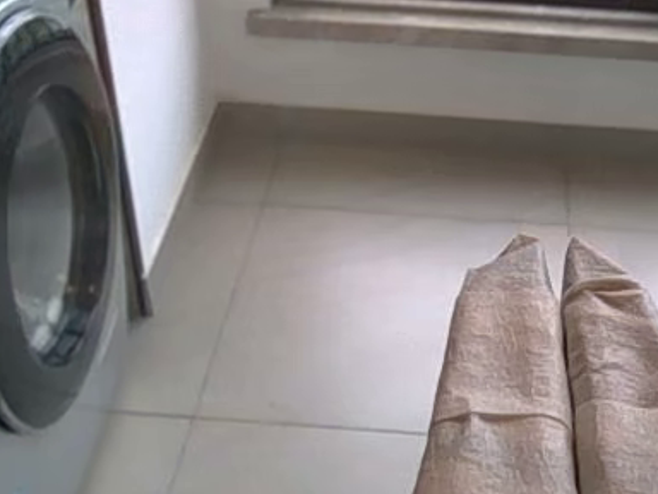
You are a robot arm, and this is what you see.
How far does the camera sit from the spot at pixel (185,86)? Tell me briefly. Answer: Its depth is about 213 cm.
Is the camera more than 410 cm away from the spot at pixel (129,107)? Answer: No
What's the range from the camera to the spot at pixel (600,206)? Tell me briefly. Answer: Depth: 213 cm.
Tell me the distance from the viewpoint to the spot at pixel (103,309). Tell me briefly. Answer: I'd estimate 153 cm.
the camera and the spot at pixel (321,182) more than 90 cm apart? Answer: Yes
